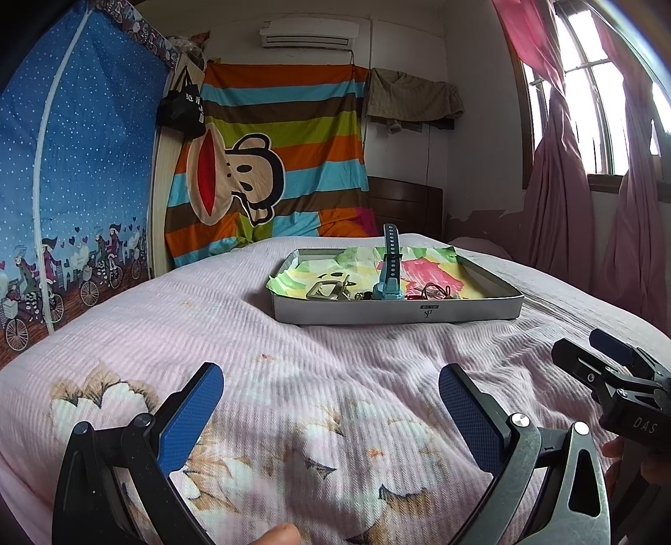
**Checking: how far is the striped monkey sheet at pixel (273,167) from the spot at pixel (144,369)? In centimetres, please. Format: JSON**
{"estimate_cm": 167.9}

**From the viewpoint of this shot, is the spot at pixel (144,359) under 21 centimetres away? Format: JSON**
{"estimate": true}

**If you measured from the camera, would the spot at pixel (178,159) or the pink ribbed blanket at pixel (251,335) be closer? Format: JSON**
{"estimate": "pink ribbed blanket at pixel (251,335)"}

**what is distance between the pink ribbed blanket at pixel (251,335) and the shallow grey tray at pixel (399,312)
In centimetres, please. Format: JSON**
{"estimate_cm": 16.3}

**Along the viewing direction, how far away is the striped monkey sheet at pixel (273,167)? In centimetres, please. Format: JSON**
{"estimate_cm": 153.9}

